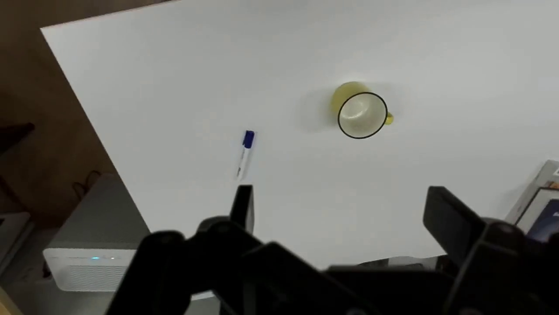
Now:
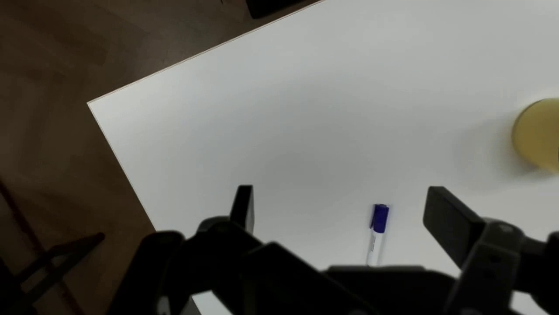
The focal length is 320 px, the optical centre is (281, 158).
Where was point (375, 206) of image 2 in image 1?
[246, 132]
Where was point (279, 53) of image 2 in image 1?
[190, 21]
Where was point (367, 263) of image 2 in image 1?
[239, 166]
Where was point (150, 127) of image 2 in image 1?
[93, 56]
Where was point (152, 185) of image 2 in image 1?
[92, 96]
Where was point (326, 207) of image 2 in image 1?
[216, 128]
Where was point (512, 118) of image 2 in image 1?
[332, 90]
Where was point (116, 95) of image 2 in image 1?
[66, 28]
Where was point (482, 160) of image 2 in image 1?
[313, 113]
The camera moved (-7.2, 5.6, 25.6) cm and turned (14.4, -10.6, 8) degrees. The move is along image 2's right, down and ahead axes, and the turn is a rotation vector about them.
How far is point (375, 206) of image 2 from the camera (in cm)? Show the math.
In image 1: (246, 132)
Lens distortion: small
Without the rotation = (246, 132) rotated by (-14.4, 10.6, -8) degrees = (308, 214)
Shift in x = 308 - 375 = -67 px
Pixels from centre = 308 - 281 = 27 px
Depth = (focal length × move right - pixels from centre × move ahead) / shift = (320 × (-7.2) - 27 × 25.6) / (-67) = (-2304 - 691.2) / (-67) = -2995.2 / (-67) = 44.7 cm
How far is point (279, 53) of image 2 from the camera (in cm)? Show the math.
In image 1: (190, 21)
Lens distortion: small
Without the rotation = (190, 21) rotated by (-14.4, 10.6, -8) degrees = (244, 120)
Shift in y = 120 - 53 = 67 px
Pixels from centre = 120 - 158 = -38 px
Depth = (focal length × move down - pixels from centre × move ahead) / shift = (320 × 5.6 - (-38) × 25.6) / 67 = (1792 - (-972.8)) / 67 = 2764.8 / 67 = 41.3 cm
